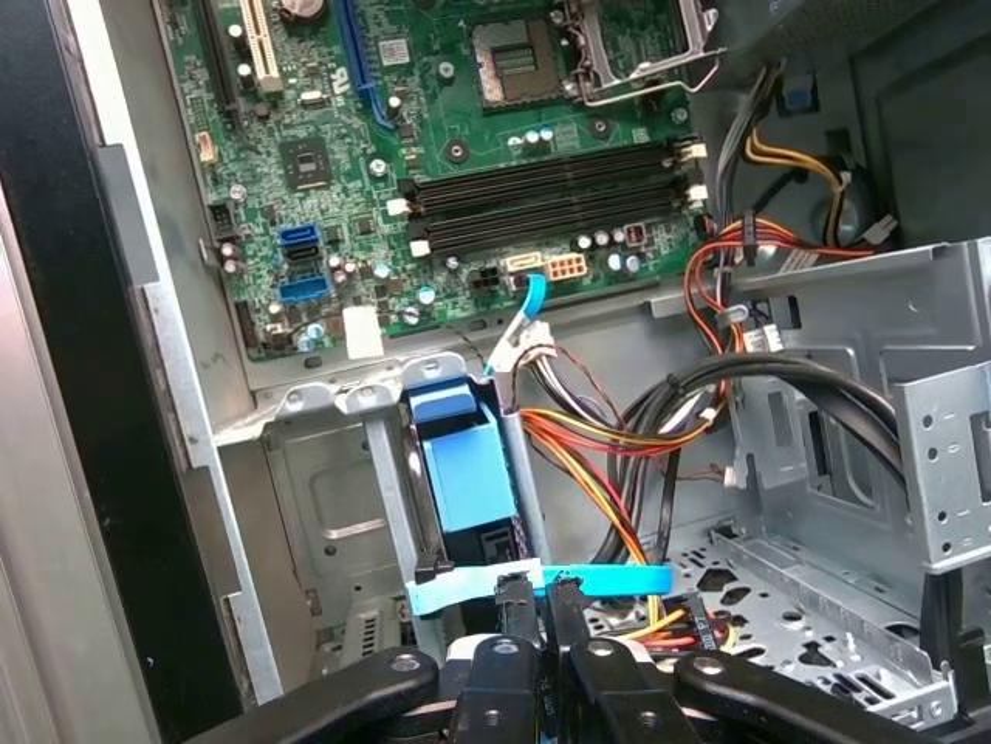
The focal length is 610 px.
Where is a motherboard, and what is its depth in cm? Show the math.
Location: (404, 155)
Edge pixels: (202, 180), (696, 165)
Size in pixels = √((696 − 202)² + (180 − 165)²) = 494 px
True size ≈ 24.4 cm
Distance from the camera = focal length × true size ÷ size in pixels = 610 × 24.4 ÷ 494 = 30.1 cm
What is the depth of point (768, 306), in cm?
30.4
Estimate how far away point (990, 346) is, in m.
0.191
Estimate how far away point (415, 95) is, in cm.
30.2
